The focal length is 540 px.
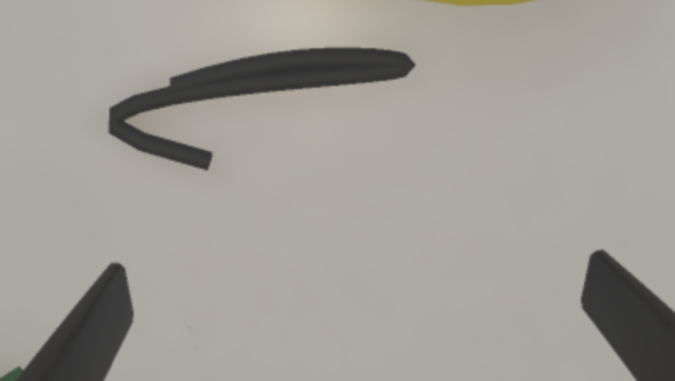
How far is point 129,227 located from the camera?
0.648ft

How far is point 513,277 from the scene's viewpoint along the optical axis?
0.691 ft

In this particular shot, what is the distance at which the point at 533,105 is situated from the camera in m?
0.184

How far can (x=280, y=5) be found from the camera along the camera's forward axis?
169mm

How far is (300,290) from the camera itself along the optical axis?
20.9 centimetres

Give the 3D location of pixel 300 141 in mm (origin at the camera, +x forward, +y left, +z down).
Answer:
(187, 13, -17)

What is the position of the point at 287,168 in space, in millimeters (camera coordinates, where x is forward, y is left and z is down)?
(190, 18, -8)

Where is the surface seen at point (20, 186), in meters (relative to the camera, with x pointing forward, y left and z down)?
(0.190, 0.126, 0.000)

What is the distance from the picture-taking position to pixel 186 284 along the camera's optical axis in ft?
0.680

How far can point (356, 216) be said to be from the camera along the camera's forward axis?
19.8 cm

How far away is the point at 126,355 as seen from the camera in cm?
22.1

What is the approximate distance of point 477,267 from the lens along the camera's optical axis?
0.208 metres
